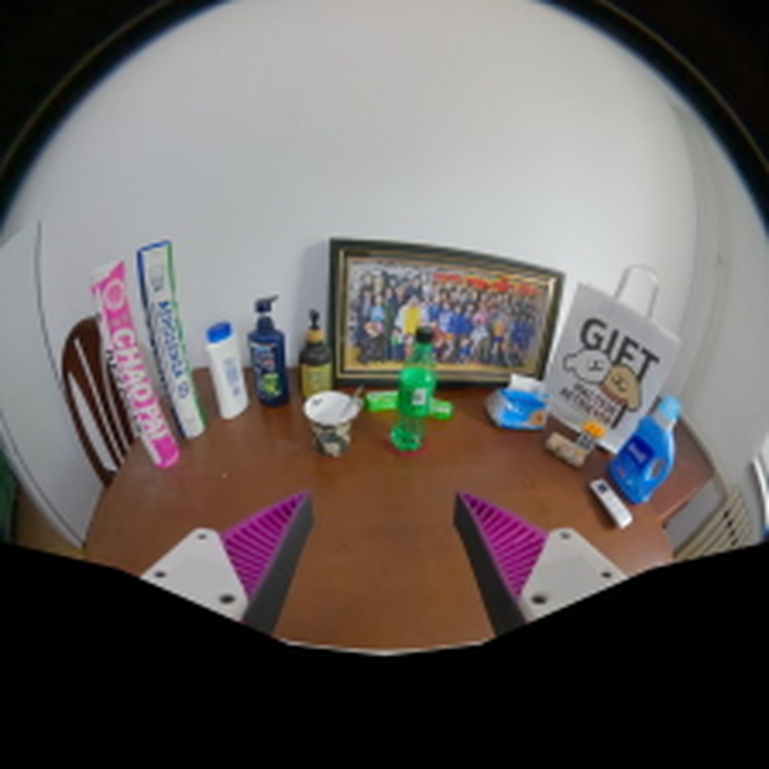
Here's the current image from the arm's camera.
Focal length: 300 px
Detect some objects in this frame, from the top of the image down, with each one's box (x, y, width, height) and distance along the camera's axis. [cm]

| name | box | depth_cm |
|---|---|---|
| framed group photo | [326, 240, 237, 148] | 73.2 |
| white gift bag | [546, 264, 134, 189] | 56.6 |
| dark blue pump bottle | [247, 295, 41, 110] | 56.8 |
| brown pump bottle | [299, 309, 34, 89] | 62.0 |
| white bottle | [206, 323, 45, 96] | 53.7 |
| green plastic bottle | [391, 326, 45, 127] | 49.7 |
| blue wet wipes pack | [487, 384, 62, 45] | 65.3 |
| paper cup | [306, 391, 54, 66] | 56.5 |
| white remote control | [590, 481, 42, 48] | 42.6 |

